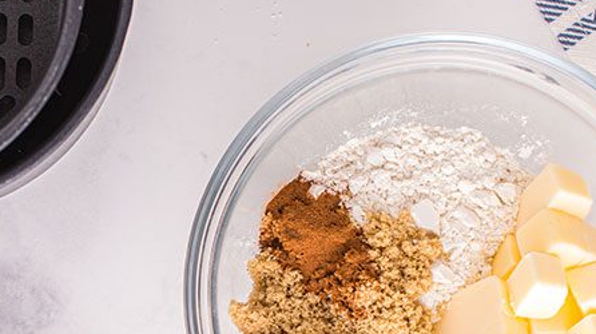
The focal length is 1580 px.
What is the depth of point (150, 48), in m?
0.60
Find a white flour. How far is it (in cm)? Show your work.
Pixel: (433, 193)
Edges: (334, 150), (511, 227)
Apparent size = √((511 - 334)² + (227 - 150)²) = 193 px
Actual size ≈ 7.1 cm
Distance = focal length × actual size / apparent size = 1580 × 7.1 / 193 = 58.1 cm
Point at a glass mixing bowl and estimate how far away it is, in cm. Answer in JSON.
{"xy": [541, 135], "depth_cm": 60.6}
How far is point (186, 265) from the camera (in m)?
0.59
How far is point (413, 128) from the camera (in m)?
0.59
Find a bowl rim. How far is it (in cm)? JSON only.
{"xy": [201, 246], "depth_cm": 58.9}
